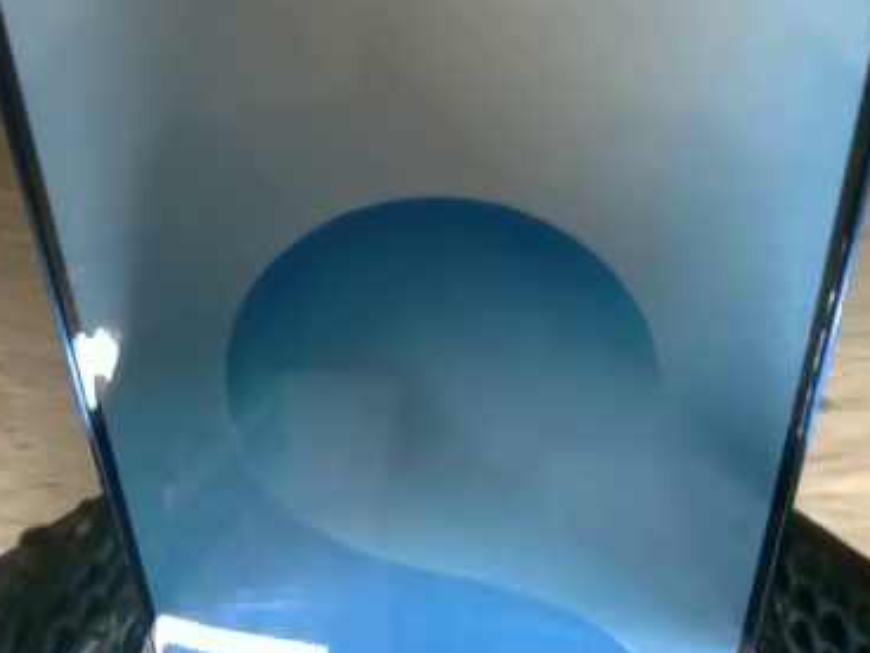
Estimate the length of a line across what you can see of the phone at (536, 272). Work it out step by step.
True size ≈ 7.2 cm
Edges: (48, 272), (845, 272)
Apparent size = 845 - 48 = 797 px
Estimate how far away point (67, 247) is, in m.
0.069
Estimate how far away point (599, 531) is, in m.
0.080
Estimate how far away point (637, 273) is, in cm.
6.8
